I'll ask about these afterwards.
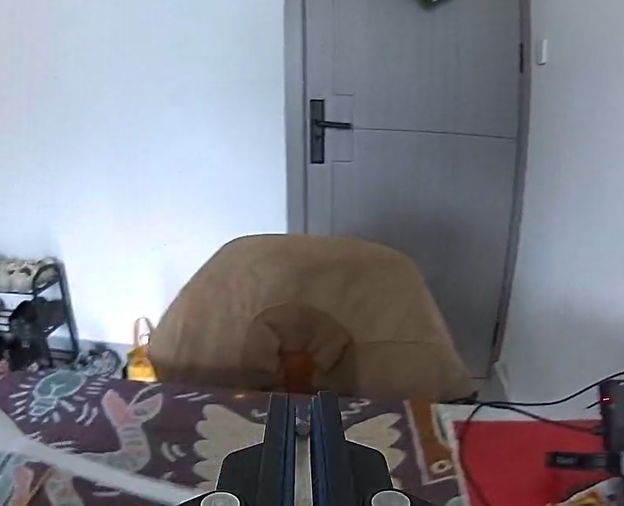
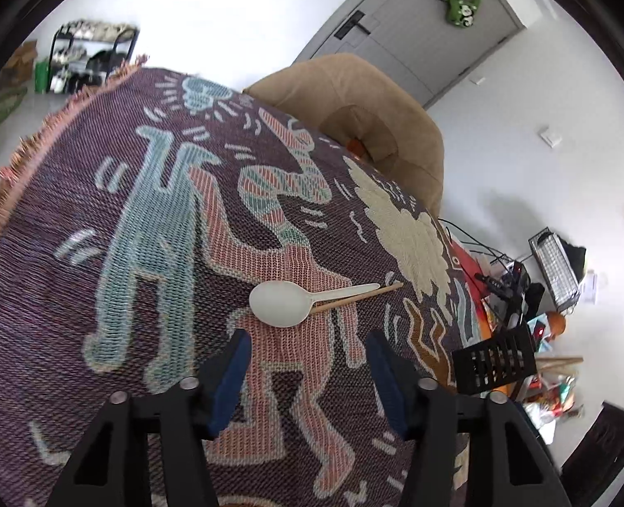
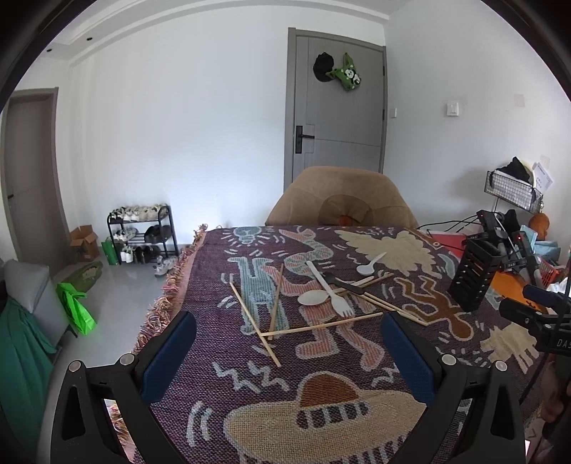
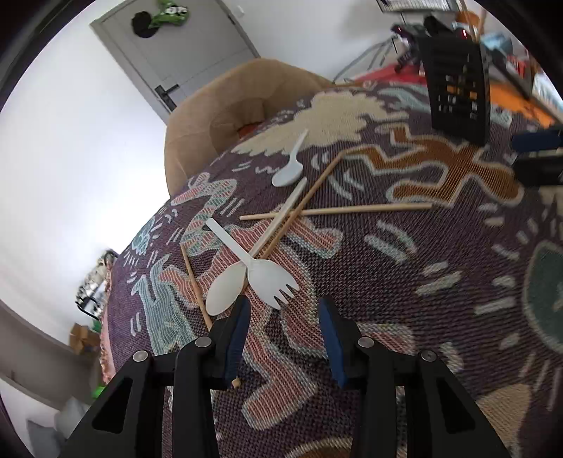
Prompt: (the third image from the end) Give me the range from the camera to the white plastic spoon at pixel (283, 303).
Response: 0.6 feet

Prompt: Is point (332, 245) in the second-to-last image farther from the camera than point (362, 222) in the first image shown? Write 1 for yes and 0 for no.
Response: 0

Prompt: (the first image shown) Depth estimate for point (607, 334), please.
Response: 3.4 feet

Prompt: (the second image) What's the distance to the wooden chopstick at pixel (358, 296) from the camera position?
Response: 0.8 feet

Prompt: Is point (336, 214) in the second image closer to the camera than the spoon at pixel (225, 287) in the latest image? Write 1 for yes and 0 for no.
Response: 0

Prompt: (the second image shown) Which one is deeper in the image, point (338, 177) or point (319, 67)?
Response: point (319, 67)

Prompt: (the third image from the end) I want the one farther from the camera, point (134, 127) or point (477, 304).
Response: point (477, 304)

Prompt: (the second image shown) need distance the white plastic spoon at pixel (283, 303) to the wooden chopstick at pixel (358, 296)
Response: 0.3 feet

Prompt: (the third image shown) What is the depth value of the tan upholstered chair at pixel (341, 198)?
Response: 2.7 feet

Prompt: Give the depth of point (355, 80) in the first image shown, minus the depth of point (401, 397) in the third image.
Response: 4.8 feet

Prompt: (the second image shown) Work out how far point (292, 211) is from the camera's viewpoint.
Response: 0.8 feet

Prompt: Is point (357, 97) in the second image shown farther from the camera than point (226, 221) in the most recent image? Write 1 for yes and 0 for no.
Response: 1

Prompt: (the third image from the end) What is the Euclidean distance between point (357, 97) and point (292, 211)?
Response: 1.5 feet

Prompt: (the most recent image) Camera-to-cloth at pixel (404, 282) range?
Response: 0.4 feet

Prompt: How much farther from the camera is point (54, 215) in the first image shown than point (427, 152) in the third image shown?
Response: 2.6 feet

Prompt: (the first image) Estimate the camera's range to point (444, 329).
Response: 2.4 feet

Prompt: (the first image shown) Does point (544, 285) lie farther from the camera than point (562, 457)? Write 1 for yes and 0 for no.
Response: 1

